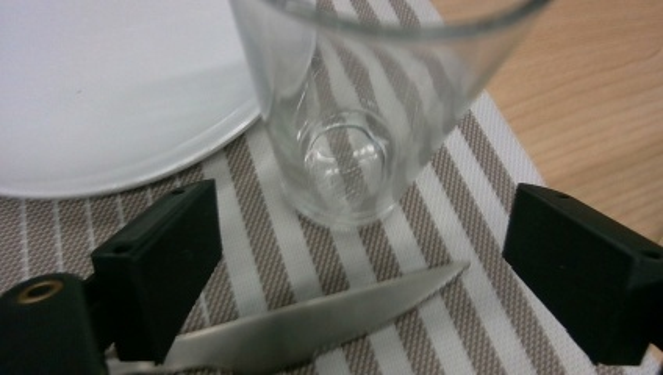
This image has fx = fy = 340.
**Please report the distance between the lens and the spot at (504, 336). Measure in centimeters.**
13.4cm

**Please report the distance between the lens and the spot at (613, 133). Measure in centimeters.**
17.5cm

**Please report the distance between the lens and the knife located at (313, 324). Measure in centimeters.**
12.8cm

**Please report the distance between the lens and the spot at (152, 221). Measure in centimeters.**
7.1cm

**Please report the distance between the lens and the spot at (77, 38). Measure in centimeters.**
17.4cm

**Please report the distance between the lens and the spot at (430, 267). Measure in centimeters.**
14.3cm

